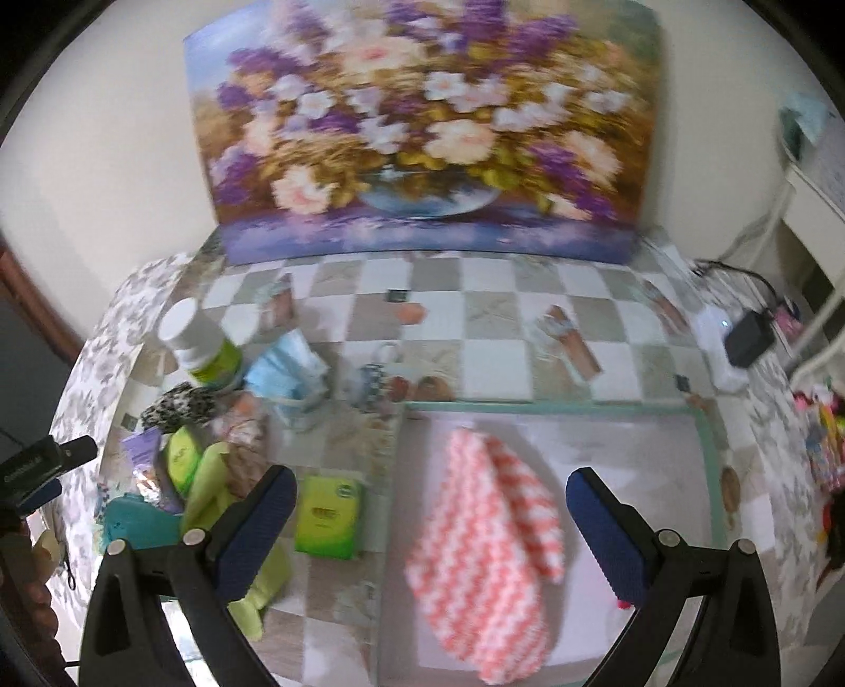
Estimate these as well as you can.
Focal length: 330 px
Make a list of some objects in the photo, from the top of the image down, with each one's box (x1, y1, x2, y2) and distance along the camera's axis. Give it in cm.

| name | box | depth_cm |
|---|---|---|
| white bottle | [158, 298, 243, 389] | 24.9 |
| blue face mask | [245, 329, 328, 422] | 27.8 |
| black patterned scrunchie | [140, 382, 216, 434] | 25.5 |
| white tray | [375, 403, 725, 687] | 24.2 |
| red striped cloth | [405, 429, 564, 685] | 19.8 |
| lime green cloth | [181, 442, 291, 640] | 20.4 |
| green yellow box | [295, 476, 362, 560] | 22.5 |

